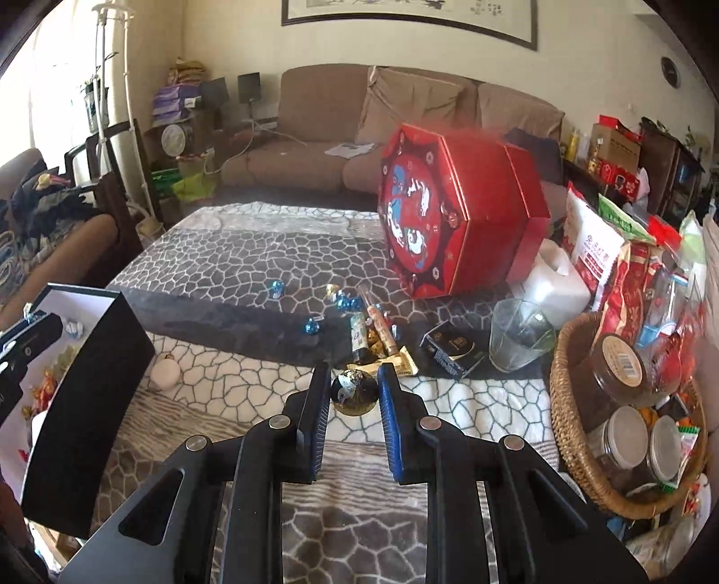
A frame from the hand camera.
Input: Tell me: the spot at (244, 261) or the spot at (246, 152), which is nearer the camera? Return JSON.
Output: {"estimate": "spot at (244, 261)"}
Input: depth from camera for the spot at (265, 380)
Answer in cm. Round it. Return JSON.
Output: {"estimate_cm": 32}
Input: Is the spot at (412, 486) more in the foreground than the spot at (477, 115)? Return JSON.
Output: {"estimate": true}
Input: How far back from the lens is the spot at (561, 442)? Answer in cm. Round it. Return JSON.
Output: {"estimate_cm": 23}
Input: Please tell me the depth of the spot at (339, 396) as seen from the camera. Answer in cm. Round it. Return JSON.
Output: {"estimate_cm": 11}
